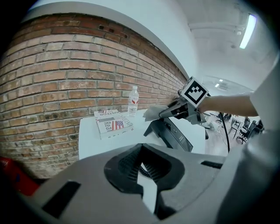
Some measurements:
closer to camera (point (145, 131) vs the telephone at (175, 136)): the telephone at (175, 136)
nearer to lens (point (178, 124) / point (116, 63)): point (116, 63)
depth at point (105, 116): 373 millimeters
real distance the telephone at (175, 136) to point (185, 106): 120 millimeters
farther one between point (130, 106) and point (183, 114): point (130, 106)
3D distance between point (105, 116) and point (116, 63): 369 millimeters
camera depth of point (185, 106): 198 millimeters
